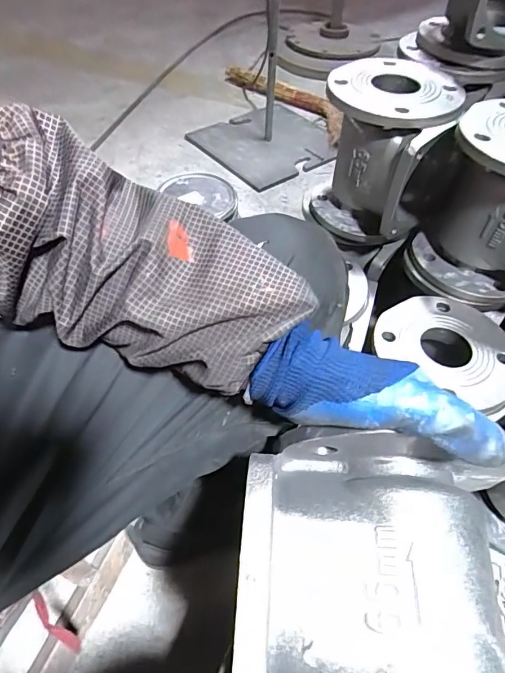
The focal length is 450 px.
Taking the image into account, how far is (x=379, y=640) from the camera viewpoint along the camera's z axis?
0.800ft

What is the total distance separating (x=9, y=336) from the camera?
324 mm

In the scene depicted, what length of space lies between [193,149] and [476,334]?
93.6 cm

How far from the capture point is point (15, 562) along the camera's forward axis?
296 mm

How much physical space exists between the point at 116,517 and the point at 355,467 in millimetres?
182

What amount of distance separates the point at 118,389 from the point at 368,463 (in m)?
0.182

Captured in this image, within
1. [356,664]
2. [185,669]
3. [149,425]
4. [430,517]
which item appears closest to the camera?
[356,664]

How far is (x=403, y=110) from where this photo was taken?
0.543m

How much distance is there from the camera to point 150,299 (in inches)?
10.26

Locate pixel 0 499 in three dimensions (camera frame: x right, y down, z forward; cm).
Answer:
(-15.4, 10.0, 27.2)

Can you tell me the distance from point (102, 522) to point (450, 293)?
52.0 cm

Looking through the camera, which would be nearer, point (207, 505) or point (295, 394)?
point (295, 394)

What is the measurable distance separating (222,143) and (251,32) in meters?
0.655

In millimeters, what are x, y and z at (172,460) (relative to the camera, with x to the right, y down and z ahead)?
(-60, 92, 331)

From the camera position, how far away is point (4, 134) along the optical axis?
23.5cm

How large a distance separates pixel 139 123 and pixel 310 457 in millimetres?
1301

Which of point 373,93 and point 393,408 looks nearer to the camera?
point 393,408

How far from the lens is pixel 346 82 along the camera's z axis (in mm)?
591

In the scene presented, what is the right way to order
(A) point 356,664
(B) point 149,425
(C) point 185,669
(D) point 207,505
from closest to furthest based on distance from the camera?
(A) point 356,664 < (B) point 149,425 < (D) point 207,505 < (C) point 185,669

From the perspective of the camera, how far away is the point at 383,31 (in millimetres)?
1565

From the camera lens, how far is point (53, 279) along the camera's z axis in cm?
25.3

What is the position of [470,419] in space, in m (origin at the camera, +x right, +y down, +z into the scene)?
(0.122, 0.046, 0.250)

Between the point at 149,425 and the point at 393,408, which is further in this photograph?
the point at 149,425
